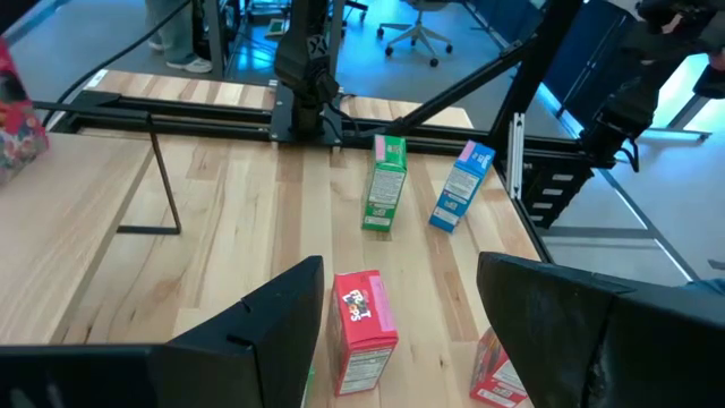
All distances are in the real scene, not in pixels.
Q1. distance from point (50, 312) to point (480, 217)? Reply in plain English.
A1. Going straight from point (50, 312) to point (480, 217) covers 55.8cm.

Q2. depth from camera for point (509, 149)
Reply in plain English.
A2. The distance between the camera and point (509, 149) comes out to 69.6cm.

Q3. Of point (202, 32) and point (480, 217), which has the smaller depth? Reply in plain English.
A3. Of point (202, 32) and point (480, 217), the shallower in depth is point (480, 217).

Q4. Of point (670, 280) and point (50, 312), which sits deeper in the scene? Reply in plain English.
A4. Of point (670, 280) and point (50, 312), the more remote from the camera is point (670, 280).

Q5. Need depth of point (375, 251) from the camera. Reply in plain English.
A5. By my estimate, point (375, 251) is 52.9cm from the camera.

Q6. the depth at point (57, 129)? Reply in plain English.
A6. Point (57, 129) sits 56.8cm from the camera.

Q7. what is distance between point (670, 280) and point (57, 129)
Reply in plain English.
A7. Straight-line distance, point (670, 280) to point (57, 129): 274.6cm.

